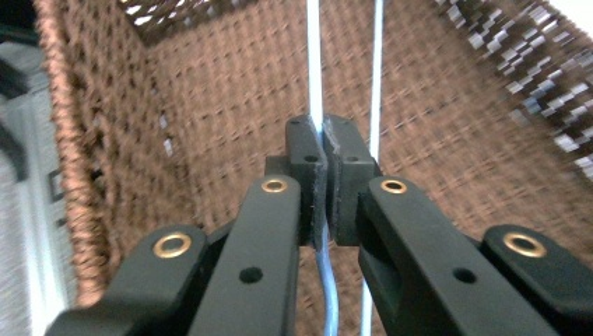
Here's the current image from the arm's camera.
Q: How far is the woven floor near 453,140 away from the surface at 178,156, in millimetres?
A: 199 millimetres
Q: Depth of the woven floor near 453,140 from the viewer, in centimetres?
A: 21 centimetres
